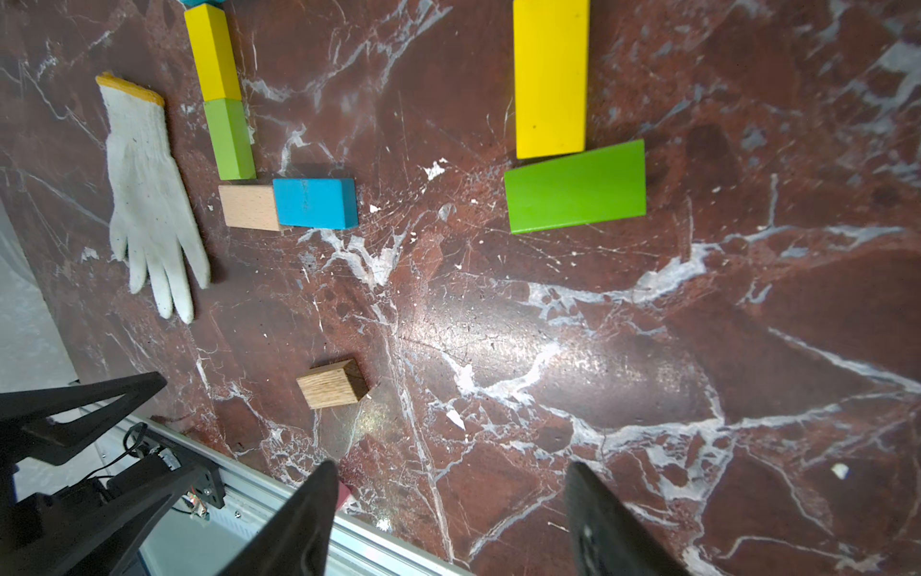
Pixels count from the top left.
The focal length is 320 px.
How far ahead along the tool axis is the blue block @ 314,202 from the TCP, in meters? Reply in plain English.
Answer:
The approach-axis offset between the TCP and the blue block @ 314,202 is 0.15 m.
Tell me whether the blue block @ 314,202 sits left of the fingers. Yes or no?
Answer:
yes
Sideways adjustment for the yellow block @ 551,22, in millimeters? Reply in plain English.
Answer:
To be in line with the yellow block @ 551,22, the fingertips should slide 41 mm right.
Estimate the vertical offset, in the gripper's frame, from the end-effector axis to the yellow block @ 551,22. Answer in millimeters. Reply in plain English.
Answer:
The TCP, moving up or down in the gripper's frame to center on the yellow block @ 551,22, needs to go 120 mm up.
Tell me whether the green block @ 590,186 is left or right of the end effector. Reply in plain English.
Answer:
In this image, the green block @ 590,186 sits on the gripper's right.
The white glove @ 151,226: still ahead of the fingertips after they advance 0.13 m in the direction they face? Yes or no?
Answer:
yes
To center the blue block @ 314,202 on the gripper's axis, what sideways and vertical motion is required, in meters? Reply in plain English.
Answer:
Aligning the claw with the blue block @ 314,202 in the gripper's own frame takes 0.09 m left and 0.04 m up.
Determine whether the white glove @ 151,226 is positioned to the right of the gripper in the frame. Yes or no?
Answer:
no
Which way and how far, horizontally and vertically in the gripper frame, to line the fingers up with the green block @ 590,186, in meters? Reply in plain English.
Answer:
In the gripper's frame, pointing the fingers straight at the green block @ 590,186 calls for a shift of 0.06 m right and 0.06 m up.
